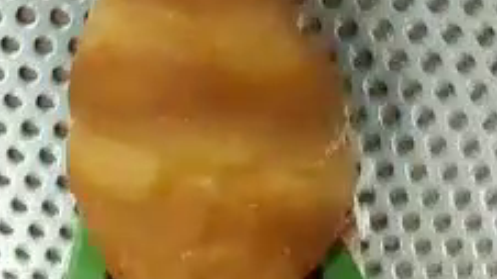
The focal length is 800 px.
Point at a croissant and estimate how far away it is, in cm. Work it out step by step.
Position in the image: (214, 161)
Edges: (93, 236), (337, 236)
Apparent size = 337 − 93 = 244 px
True size ≈ 4.0 cm
Distance from the camera = focal length × true size / apparent size = 800 × 4.0 / 244 = 13.1 cm
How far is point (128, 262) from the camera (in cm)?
12.2
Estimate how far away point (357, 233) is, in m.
0.191
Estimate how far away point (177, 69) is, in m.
0.123
